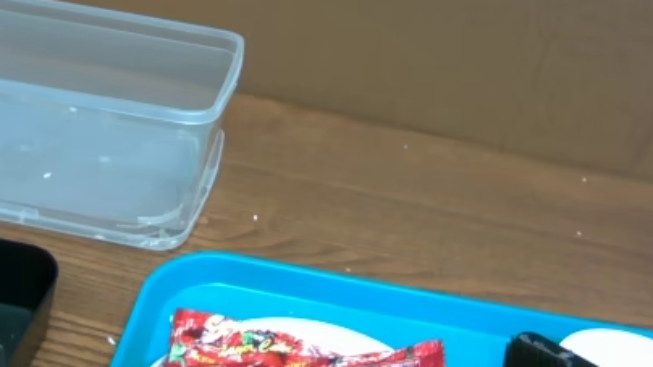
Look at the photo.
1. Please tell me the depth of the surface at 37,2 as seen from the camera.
about 43.1 cm
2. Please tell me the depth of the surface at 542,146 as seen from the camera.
about 63.4 cm
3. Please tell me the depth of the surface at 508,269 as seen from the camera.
about 42.7 cm
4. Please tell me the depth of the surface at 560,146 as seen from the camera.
about 63.4 cm
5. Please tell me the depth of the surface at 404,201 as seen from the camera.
about 47.8 cm
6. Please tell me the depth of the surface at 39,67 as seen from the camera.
about 46.2 cm
